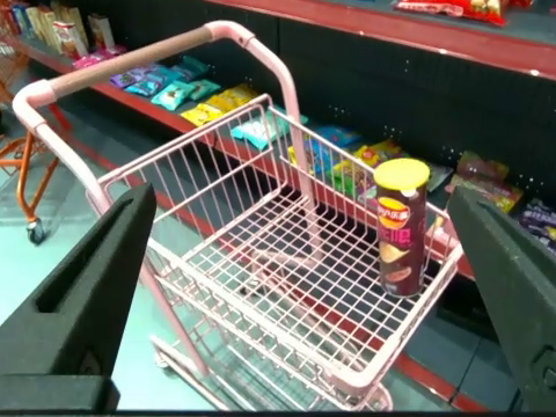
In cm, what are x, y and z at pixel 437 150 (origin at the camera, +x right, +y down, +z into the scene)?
(42.5, -15.4, 99.3)

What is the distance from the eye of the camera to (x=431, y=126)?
96.6cm

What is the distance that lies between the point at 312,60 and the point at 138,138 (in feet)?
3.502

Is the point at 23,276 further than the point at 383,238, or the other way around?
the point at 23,276

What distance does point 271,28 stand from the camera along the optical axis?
1.104m

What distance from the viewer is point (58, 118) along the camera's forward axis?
2.002 meters

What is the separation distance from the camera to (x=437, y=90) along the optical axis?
0.908 meters

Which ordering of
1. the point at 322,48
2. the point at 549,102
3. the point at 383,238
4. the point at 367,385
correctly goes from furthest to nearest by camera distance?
the point at 322,48
the point at 549,102
the point at 383,238
the point at 367,385

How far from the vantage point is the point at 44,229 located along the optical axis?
1561 mm

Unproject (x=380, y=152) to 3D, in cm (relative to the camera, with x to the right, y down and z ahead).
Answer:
(27.7, -14.9, 100.2)

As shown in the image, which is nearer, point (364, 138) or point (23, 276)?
point (364, 138)

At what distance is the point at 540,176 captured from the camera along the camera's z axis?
86.7cm

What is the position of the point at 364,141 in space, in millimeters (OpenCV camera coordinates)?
(248, -188, 1063)

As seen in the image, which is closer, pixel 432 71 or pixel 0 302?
pixel 432 71

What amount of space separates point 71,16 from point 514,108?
159.9 centimetres

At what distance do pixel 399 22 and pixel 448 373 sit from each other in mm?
858

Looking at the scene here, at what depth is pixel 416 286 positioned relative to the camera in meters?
0.558

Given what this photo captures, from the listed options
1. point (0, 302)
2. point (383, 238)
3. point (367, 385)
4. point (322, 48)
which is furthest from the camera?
point (0, 302)

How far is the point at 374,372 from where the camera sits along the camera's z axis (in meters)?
0.386

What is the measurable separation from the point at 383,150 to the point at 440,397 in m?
0.678

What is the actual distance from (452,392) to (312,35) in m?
1.014

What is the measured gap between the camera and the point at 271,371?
1.052 meters

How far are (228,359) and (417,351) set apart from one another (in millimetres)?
535
